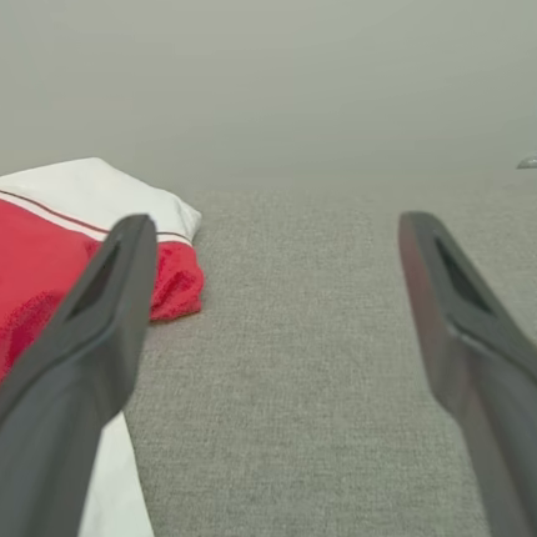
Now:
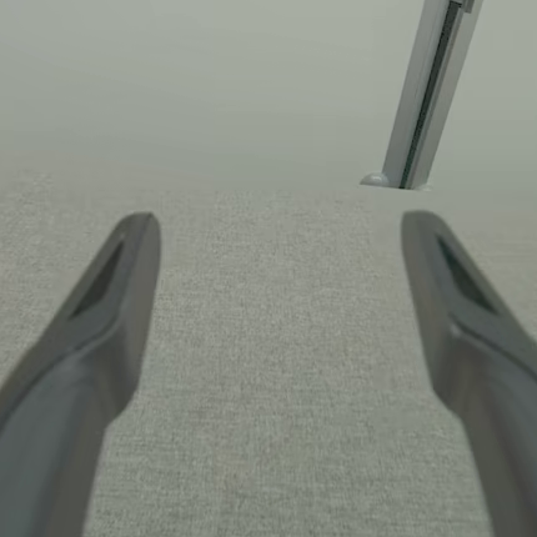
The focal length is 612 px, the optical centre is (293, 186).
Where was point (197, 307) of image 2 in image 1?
[396, 302]
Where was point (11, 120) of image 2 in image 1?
[176, 159]
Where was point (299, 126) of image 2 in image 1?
[444, 121]
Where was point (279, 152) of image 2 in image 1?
[428, 150]
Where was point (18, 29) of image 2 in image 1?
[171, 76]
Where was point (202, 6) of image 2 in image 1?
[334, 23]
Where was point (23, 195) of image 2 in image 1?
[214, 221]
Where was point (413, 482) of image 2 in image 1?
out of view
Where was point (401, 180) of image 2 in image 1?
out of view
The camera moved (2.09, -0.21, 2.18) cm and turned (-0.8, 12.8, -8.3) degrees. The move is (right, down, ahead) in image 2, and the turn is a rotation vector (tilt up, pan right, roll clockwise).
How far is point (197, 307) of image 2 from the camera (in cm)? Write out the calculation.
Same point in image 1: (396, 302)
Lens distortion: small
With the camera's turn undone = (396, 302) rotated by (0.8, -12.8, 8.3) degrees = (242, 296)
Disparity in x = 242 − 197 = 45 px
Pixels from centre = 242 − 293 = -51 px
Depth = (focal length × move right − pixels from centre × move ahead) ÷ disparity = (612 × 2.09 − (-51) × 2.18) ÷ 45 = (1279.08 − (-111.18)) ÷ 45 = 1390.26 ÷ 45 = 30.9 cm
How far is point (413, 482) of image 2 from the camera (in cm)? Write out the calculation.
Same point in image 1: out of view, so can't triangulate
Depth by eye ≈ 23.9 cm
